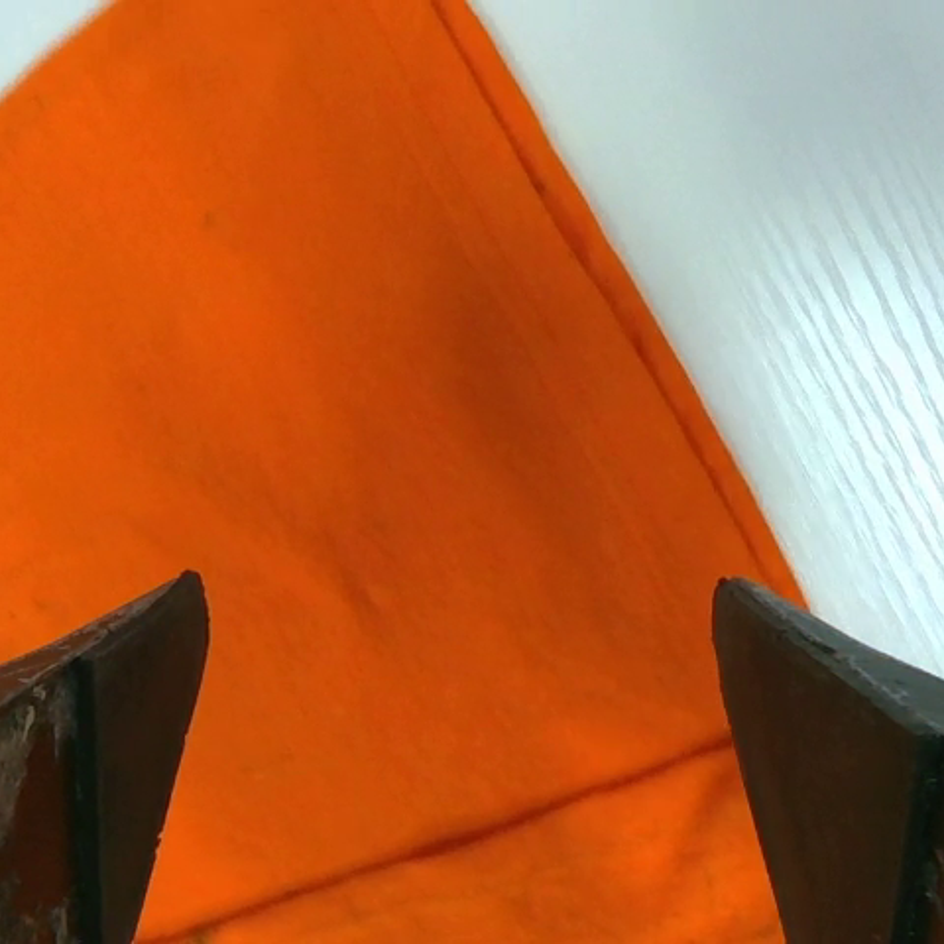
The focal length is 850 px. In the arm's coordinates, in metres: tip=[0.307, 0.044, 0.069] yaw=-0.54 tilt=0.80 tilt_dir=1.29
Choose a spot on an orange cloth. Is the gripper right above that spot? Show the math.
Orange cloth: pixel (221, 333)
Going straight down, the gripper lands at: (521, 541)
Offset right in the image: about -0.076 m
Offset up in the image: about 0.050 m
Image right, in the arm's axes = (cos(yaw), sin(yaw)) = (cos(-0.54), sin(-0.54)) = (0.858, -0.514)
Image up, in the arm's axes = (-sin(yaw), cos(yaw)) = (0.514, 0.858)
Move = offset right * image right + offset up * image up = -0.076 * (0.858, -0.514) + 0.050 * (0.514, 0.858) = (-0.040, 0.082) m
Goal = tip + move = (0.307, 0.044) + (-0.040, 0.082) = (0.267, 0.126) m
Length of the move = sqrt((-0.040)^2 + 0.082^2) = 0.091 m
Lined up (within 0.02 m)? 0.091 >= 0.02, so no
